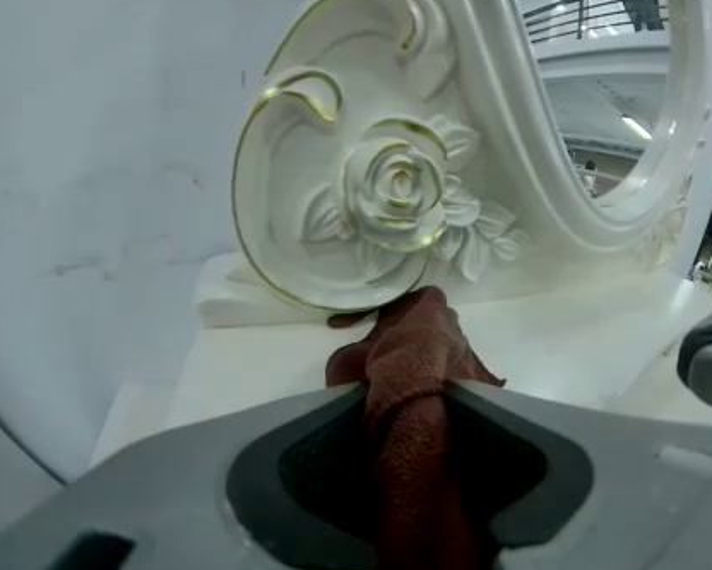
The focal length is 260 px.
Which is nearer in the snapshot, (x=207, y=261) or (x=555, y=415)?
(x=555, y=415)

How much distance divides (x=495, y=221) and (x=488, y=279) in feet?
0.168

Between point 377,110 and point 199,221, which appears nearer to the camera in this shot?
point 377,110

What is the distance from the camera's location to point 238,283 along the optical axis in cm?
15.0

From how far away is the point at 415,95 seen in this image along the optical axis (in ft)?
0.363

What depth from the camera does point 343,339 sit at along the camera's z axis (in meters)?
0.171

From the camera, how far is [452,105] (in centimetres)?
11.5

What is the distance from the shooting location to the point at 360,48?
0.094 metres

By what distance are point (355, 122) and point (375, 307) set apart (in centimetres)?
11.1

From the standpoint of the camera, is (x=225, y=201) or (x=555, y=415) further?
(x=225, y=201)

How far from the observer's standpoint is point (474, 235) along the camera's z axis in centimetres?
16.4

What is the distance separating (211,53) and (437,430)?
21.7 centimetres

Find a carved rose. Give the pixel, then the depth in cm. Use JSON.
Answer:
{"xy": [403, 187], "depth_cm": 11.7}

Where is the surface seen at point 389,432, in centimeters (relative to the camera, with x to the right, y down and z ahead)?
(1.1, 5.5, 9.0)

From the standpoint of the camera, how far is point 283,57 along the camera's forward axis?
9.4 centimetres

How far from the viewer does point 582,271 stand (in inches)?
8.72

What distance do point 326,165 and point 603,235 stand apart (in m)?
0.255

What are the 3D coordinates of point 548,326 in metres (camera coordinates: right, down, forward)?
(0.171, 0.041, 0.194)
